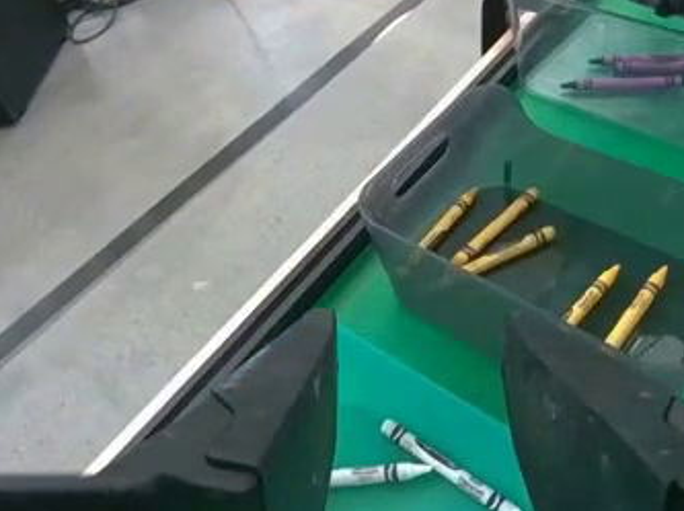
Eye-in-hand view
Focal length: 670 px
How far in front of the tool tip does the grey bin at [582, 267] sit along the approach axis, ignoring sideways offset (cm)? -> Looks like 28 cm.
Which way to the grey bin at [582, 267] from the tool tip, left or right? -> Right, as far as I can tell.
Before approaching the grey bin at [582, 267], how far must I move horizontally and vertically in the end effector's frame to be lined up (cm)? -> Move the gripper 13 cm to the right and 11 cm down.
